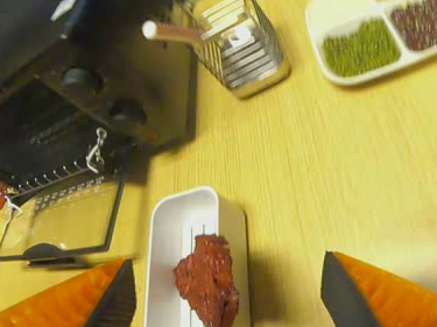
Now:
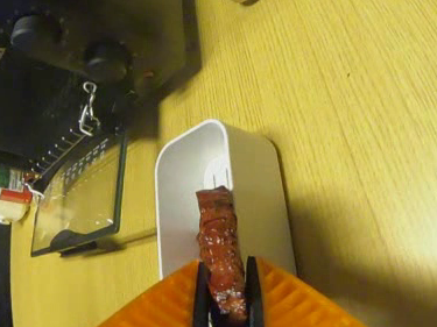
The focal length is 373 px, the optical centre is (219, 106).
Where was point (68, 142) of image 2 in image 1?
[67, 171]
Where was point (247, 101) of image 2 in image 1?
[229, 175]
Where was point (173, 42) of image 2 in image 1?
[176, 112]
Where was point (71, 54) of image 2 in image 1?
[100, 105]
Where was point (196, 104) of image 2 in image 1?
[185, 166]
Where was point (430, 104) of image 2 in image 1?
[357, 198]
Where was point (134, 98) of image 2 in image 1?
[133, 149]
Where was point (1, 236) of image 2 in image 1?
out of view
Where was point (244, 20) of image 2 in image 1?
[236, 110]
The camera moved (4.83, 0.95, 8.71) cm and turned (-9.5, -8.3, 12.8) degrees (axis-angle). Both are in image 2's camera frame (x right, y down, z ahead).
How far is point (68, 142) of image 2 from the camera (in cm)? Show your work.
In image 1: (67, 171)
Lens distortion: too large to triangulate
Depth: about 36.8 cm
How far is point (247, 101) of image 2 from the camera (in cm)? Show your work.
In image 1: (229, 175)
Lens distortion: too large to triangulate
Depth: about 26.5 cm
